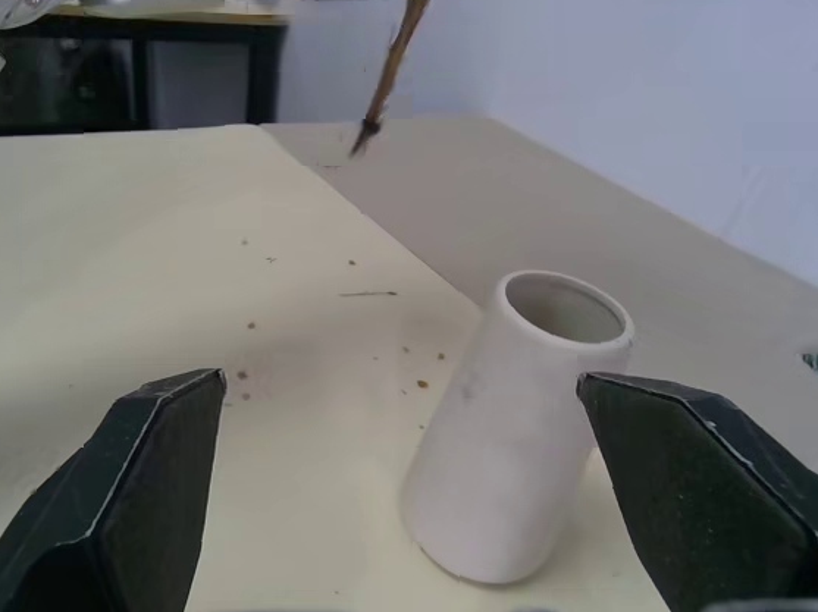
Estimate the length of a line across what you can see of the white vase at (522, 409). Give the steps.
True span ≈ 15.0 cm
Edges: (453, 573), (578, 280)
Apparent span = √((578 - 453)² + (573 - 280)²) = 319 px
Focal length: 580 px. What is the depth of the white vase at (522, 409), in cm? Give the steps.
Distance = focal length · true span / apparent span = 580 · 15.0 / 319 = 27.3 cm
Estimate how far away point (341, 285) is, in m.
0.483
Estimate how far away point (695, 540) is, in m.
0.073
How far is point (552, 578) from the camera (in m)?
0.291
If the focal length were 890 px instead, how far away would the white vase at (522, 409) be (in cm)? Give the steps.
Distance = focal length · true span / apparent span = 890 · 15.0 / 319 = 41.8 cm
